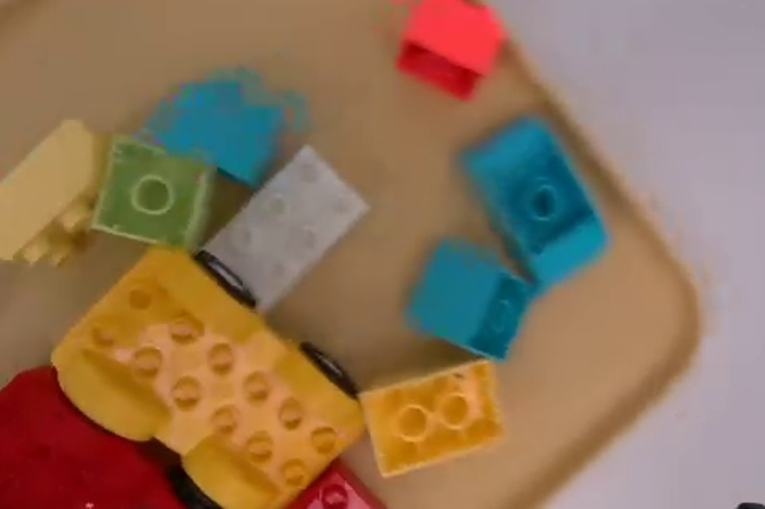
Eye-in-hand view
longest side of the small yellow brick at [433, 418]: 4.8 cm
